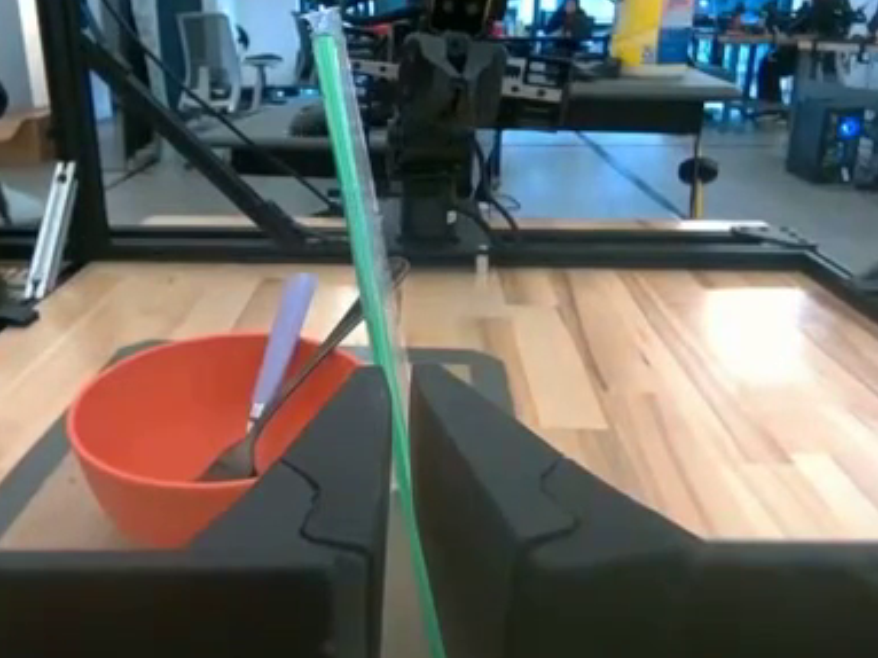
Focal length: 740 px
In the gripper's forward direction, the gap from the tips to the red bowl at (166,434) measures 25.0 centimeters.
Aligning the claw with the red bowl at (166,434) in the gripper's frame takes 10.1 centimeters left and 17.2 centimeters down.
